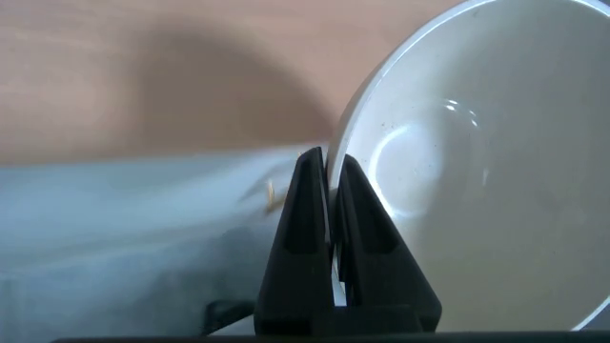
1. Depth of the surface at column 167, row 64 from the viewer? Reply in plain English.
The z-distance from the camera to the surface at column 167, row 64 is 0.208 meters.
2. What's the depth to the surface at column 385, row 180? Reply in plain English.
Measured from the camera, the surface at column 385, row 180 is 0.163 meters away.
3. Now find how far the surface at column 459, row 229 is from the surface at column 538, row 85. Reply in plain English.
The distance from the surface at column 538, row 85 to the surface at column 459, row 229 is 0.078 meters.
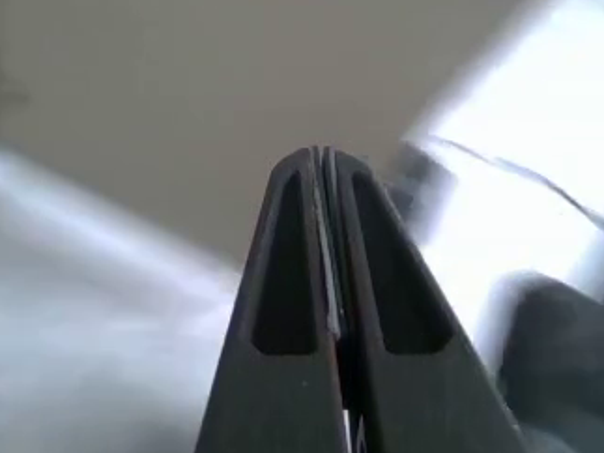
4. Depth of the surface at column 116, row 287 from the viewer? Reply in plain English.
The z-distance from the camera to the surface at column 116, row 287 is 0.833 meters.
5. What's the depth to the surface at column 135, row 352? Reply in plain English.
Measured from the camera, the surface at column 135, row 352 is 0.809 meters away.
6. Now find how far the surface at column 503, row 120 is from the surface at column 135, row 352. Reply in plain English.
The distance from the surface at column 135, row 352 to the surface at column 503, row 120 is 0.828 meters.
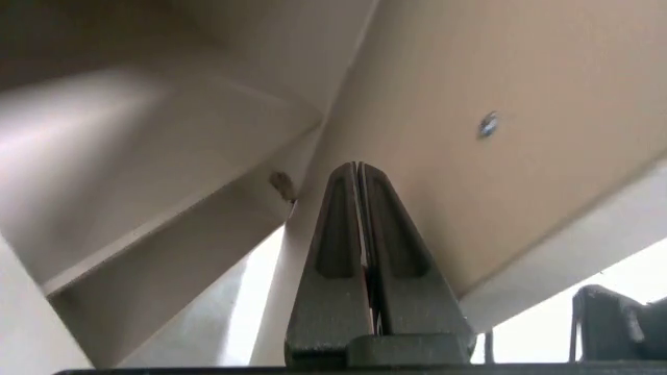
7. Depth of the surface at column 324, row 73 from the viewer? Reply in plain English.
The z-distance from the camera to the surface at column 324, row 73 is 0.477 meters.
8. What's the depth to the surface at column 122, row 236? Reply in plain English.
Measured from the camera, the surface at column 122, row 236 is 0.309 meters away.
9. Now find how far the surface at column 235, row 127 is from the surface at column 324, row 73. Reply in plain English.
The distance from the surface at column 324, row 73 to the surface at column 235, row 127 is 0.146 meters.
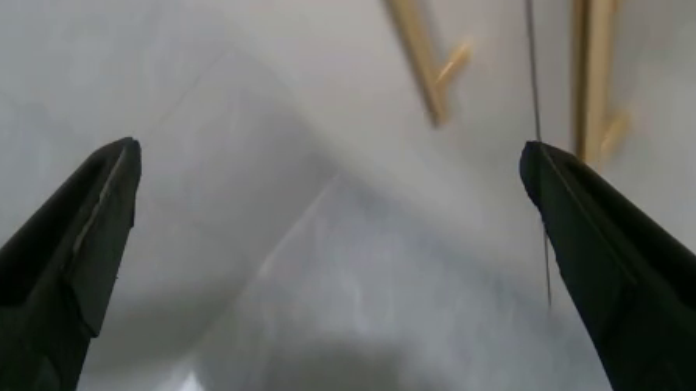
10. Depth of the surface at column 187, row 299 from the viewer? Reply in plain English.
The z-distance from the camera to the surface at column 187, row 299 is 0.830 meters.
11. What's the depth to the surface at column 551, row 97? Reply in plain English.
Measured from the camera, the surface at column 551, row 97 is 0.234 meters away.
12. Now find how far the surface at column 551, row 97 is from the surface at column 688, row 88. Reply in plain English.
The distance from the surface at column 688, row 88 to the surface at column 551, row 97 is 0.067 meters.
